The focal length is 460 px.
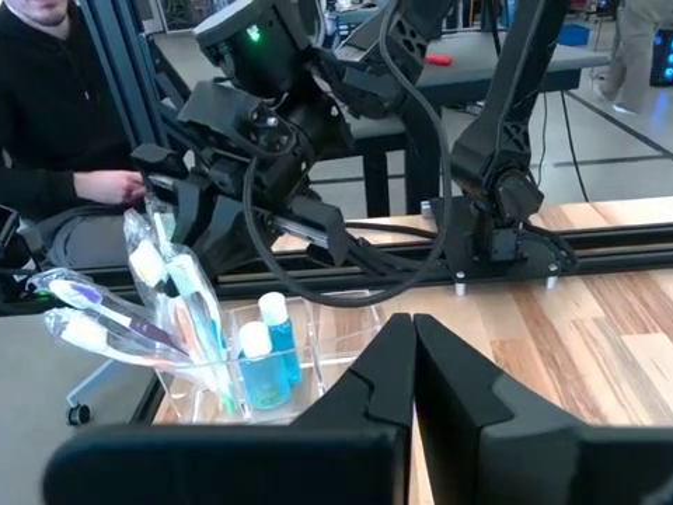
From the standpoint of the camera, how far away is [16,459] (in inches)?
55.46

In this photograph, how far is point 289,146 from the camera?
33.2 cm

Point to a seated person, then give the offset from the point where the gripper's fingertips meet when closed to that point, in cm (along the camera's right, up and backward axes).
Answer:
(24,114), offset (-68.7, 31.6, -91.6)

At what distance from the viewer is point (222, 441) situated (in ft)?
0.12

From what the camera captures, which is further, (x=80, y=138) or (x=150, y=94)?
(x=80, y=138)

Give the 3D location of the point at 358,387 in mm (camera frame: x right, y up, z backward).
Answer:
(3, -20, -68)

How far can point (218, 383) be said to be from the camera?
0.39 meters

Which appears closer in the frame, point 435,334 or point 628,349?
point 435,334

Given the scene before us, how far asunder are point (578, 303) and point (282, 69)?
15.28 inches

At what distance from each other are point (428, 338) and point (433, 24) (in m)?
0.37

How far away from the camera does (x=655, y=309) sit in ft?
1.51

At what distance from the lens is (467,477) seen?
63mm

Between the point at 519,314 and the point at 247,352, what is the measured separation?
0.955 ft

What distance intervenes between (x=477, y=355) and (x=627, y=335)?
1.473 feet

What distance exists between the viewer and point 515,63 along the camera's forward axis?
1.420ft

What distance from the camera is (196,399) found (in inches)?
17.04

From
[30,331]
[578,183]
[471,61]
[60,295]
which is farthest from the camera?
[578,183]

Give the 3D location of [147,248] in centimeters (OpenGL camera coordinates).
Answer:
(-13.4, 0.2, -33.4)

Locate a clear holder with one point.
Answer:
[316,368]
